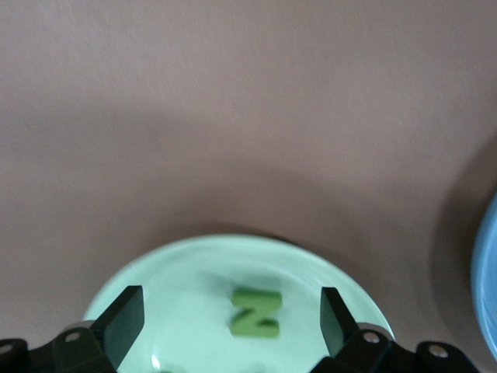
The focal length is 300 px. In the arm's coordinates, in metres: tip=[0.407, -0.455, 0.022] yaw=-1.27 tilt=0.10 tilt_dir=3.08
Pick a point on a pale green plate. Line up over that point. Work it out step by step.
Pale green plate: at (189, 277)
Going straight down, the gripper lands at: (236, 281)
Gap right in the picture ~ -0.030 m
Gap up in the picture ~ 0.002 m
Picture right, in the arm's axes = (cos(yaw), sin(yaw)) = (cos(-1.27), sin(-1.27)) = (0.296, -0.955)
Picture up, in the arm's axes = (-sin(yaw), cos(yaw)) = (0.955, 0.296)
Move = gap right * picture right + gap up * picture up = -0.030 * (0.296, -0.955) + 0.002 * (0.955, 0.296) = (-0.007, 0.029) m
Goal = tip + move = (0.407, -0.455) + (-0.007, 0.029) = (0.400, -0.426) m
Length of the move = sqrt((-0.007)**2 + 0.029**2) = 0.030 m
Lined up before the move (within 0.02 m)? 0.030 >= 0.02, so no
